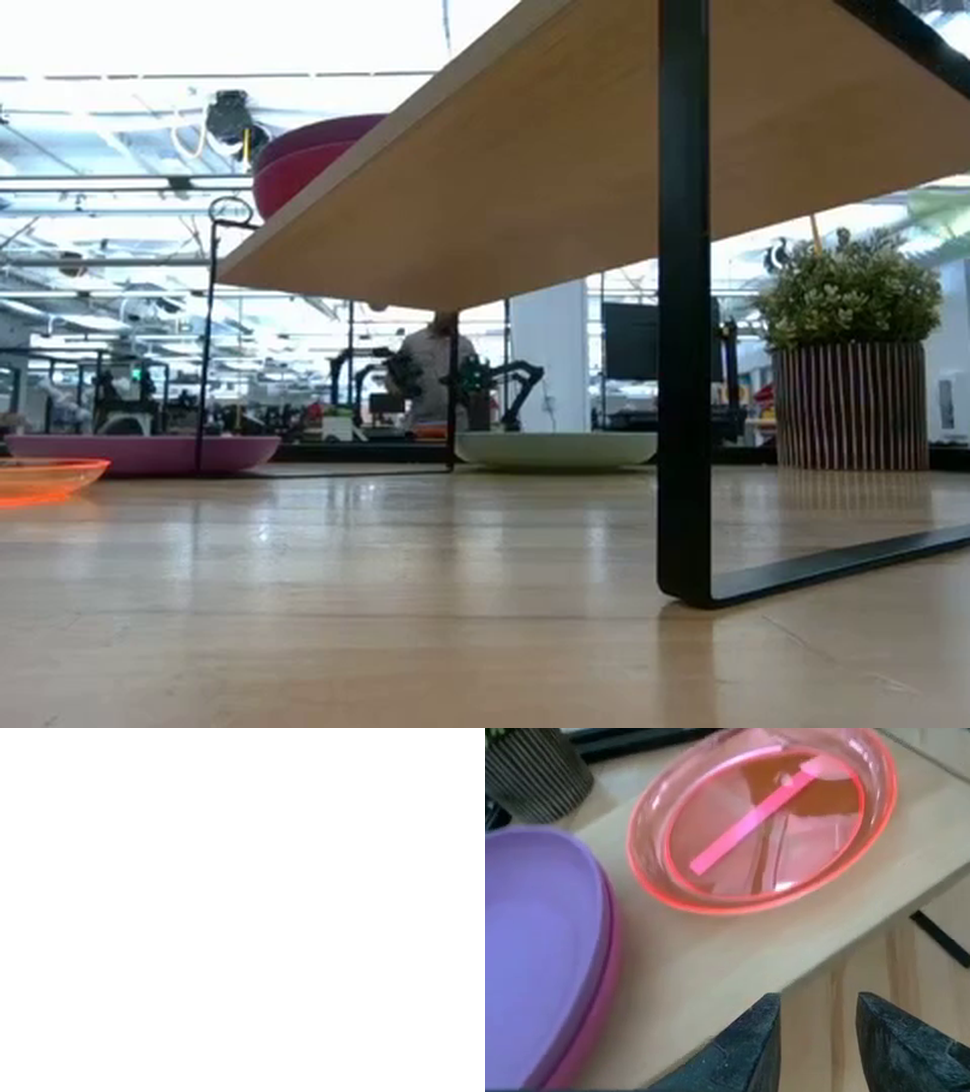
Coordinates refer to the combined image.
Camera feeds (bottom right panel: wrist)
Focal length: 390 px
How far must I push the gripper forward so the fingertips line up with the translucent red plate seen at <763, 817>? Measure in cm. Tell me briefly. About 14.5 centimetres, forward only.
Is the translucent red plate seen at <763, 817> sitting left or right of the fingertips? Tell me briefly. Hmm, left.
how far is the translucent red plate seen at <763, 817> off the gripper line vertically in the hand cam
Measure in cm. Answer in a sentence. Nudge it 5.0 centimetres up.
